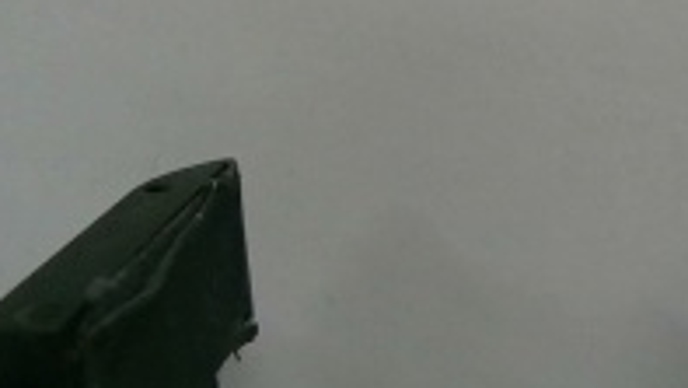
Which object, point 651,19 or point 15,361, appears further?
point 651,19

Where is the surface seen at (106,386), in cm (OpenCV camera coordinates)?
(-1.9, 1.6, 6.8)

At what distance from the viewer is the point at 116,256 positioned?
75 mm

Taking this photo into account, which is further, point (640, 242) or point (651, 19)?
point (651, 19)

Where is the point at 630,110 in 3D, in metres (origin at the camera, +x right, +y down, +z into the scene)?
(0.054, -0.016, 0.137)

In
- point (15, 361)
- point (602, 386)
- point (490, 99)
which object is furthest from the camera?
point (490, 99)

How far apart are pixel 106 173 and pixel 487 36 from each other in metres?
0.074

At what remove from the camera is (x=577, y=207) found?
0.128 meters

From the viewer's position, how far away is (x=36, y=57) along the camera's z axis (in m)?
0.153

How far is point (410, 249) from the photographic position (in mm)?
127

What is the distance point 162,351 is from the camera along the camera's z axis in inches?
3.03

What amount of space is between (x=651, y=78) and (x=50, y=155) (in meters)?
0.110

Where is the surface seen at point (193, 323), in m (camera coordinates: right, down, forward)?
(-0.015, 0.013, 0.083)

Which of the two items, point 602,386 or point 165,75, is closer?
point 602,386

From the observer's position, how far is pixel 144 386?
7.4cm

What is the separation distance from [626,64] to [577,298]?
5.2 cm

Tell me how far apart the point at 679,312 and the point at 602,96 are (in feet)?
0.147

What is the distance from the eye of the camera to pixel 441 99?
0.464ft

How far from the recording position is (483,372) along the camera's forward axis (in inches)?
4.54

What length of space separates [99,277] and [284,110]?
0.075 meters

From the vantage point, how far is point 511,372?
0.115 m

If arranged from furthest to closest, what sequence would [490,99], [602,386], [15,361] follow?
[490,99]
[602,386]
[15,361]

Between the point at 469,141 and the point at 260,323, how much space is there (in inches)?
1.87
